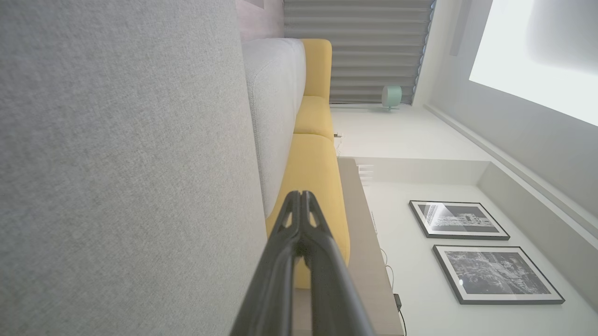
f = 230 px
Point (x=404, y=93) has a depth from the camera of 3.815m.
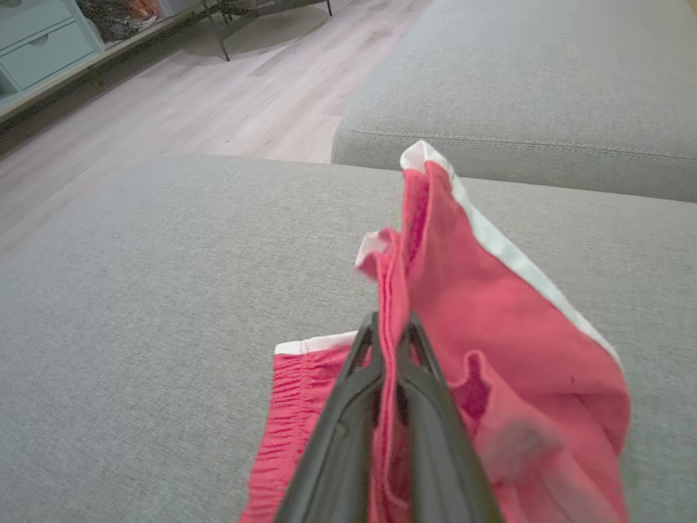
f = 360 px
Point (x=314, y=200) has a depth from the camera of 0.347m.
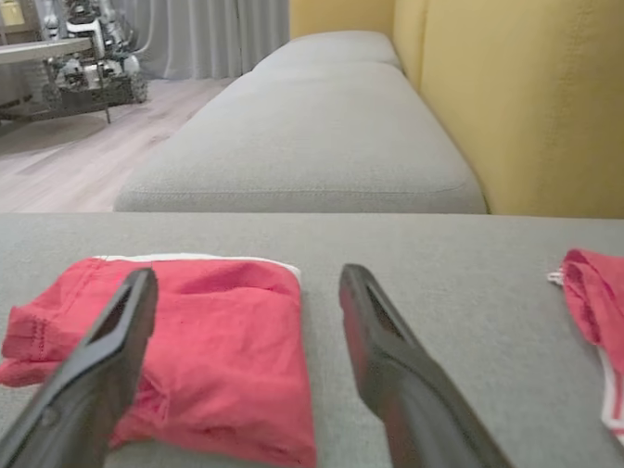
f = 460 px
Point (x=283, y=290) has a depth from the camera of 0.292m.
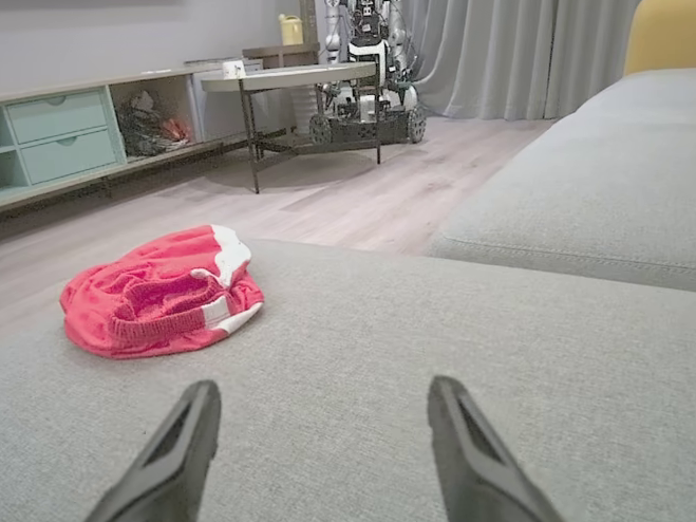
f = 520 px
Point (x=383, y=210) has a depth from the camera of 2.046m.
